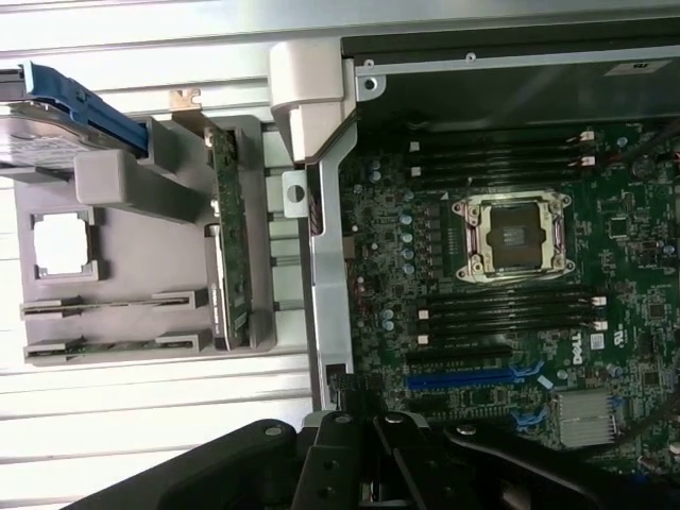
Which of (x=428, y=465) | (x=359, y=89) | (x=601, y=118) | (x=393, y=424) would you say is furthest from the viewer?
(x=601, y=118)

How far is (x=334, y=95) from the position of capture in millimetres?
203

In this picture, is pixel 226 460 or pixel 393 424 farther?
pixel 393 424

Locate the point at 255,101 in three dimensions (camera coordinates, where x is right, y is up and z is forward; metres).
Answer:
(-0.074, 0.141, 0.370)

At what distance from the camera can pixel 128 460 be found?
37.5 centimetres

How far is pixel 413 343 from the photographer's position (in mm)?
356

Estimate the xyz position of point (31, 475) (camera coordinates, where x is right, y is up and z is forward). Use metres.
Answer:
(-0.279, -0.195, 0.375)

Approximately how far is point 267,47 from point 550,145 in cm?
26.0

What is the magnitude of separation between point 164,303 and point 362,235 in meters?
0.178

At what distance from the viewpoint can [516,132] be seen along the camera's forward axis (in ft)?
1.154

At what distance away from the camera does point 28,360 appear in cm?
34.1

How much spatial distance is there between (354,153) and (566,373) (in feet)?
0.861

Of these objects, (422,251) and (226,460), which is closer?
(226,460)

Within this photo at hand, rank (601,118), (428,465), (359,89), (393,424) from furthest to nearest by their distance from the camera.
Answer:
(601,118), (359,89), (393,424), (428,465)

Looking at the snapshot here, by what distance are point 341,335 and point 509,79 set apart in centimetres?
17.0

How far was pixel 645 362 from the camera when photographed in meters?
0.359

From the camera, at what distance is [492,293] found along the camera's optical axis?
13.97 inches

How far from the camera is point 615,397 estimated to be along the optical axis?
0.358 m

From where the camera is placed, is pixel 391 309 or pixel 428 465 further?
pixel 391 309

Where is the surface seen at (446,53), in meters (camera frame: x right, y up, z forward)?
(0.053, 0.102, 0.205)

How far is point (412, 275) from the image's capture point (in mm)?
355

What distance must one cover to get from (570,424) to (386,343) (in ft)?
0.564

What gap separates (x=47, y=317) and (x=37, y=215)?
3.42 inches
